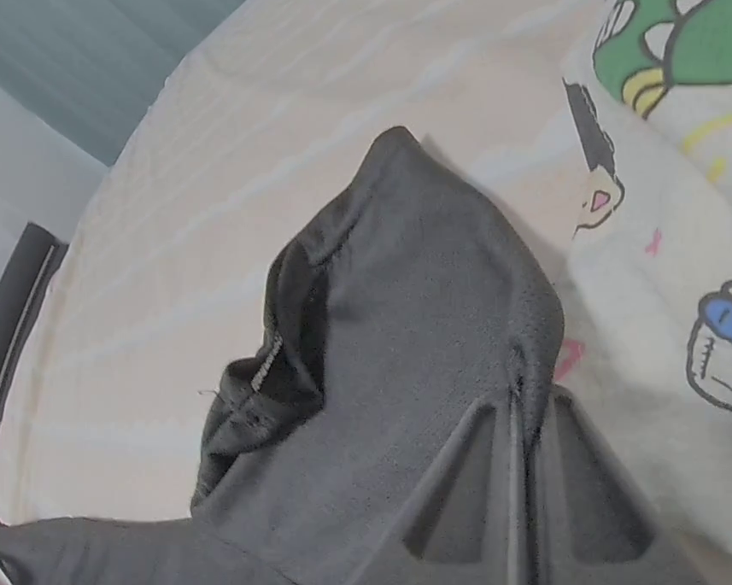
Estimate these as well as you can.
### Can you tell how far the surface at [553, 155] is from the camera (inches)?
4.9 in.

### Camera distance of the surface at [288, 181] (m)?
0.259 m.

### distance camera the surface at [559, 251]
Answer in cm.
11.0 cm.

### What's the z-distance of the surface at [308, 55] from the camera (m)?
0.353 m.

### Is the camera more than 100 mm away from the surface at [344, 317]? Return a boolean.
True

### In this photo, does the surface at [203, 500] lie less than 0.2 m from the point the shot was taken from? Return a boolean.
True

